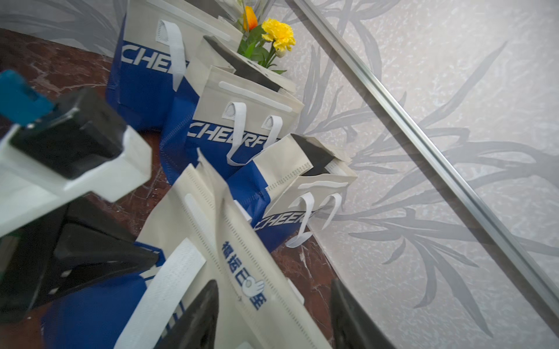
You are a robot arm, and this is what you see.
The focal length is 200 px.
lens-to-spot at (480, 116) distance (cm):
42.4
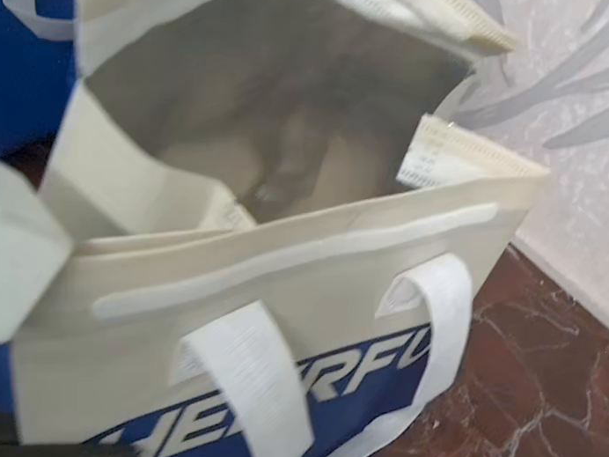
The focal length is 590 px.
lens-to-spot at (421, 231) distance (cm):
21.1
